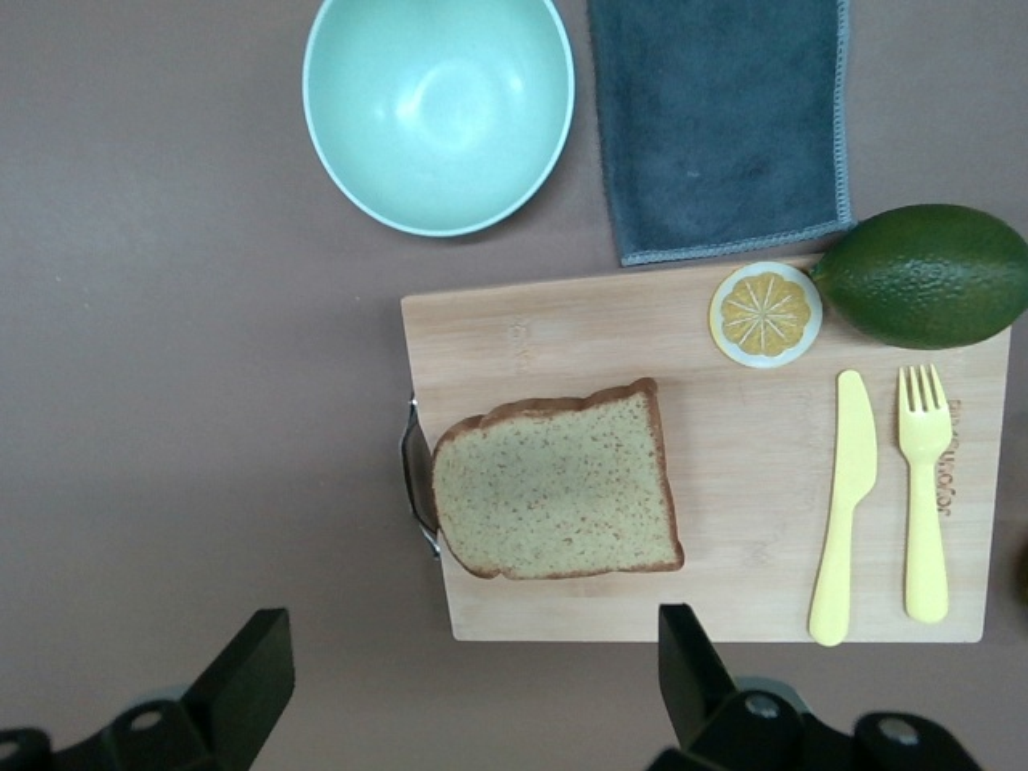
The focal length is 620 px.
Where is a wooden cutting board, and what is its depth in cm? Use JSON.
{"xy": [747, 432], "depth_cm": 35.8}
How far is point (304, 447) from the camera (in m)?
0.416
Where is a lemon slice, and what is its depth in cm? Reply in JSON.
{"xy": [765, 309], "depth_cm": 33.4}
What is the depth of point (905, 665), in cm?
38.9
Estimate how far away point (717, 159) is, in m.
0.327
